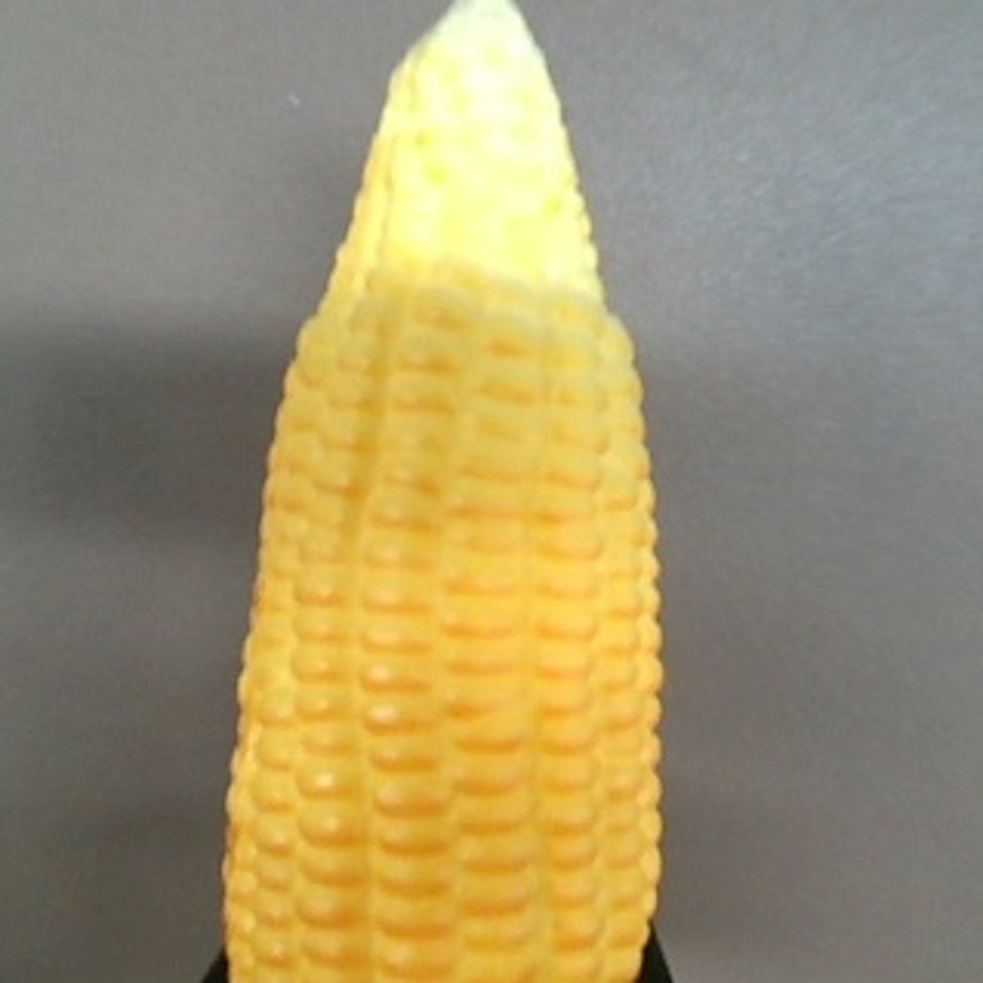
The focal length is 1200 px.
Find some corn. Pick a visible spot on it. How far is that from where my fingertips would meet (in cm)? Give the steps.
Where the fingertips would meet: at (449, 953), depth: about 16.4 cm
Corn: at (442, 805), depth: about 11.5 cm
Ahead = object depth - fingertip depth = 11.5 - 16.4 = -4.9 cm
Right of the fingertips: about 0.2 cm
Down from the fingertips: about -3.2 cm
Total distance = sqrt(ahead^2 + right^2 + down^2) = sqrt((-4.9)^2 + 0.2^2 + (-3.2)^2) = 5.9 cm
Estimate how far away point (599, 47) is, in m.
0.184
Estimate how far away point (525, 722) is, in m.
0.117
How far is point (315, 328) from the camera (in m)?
0.130
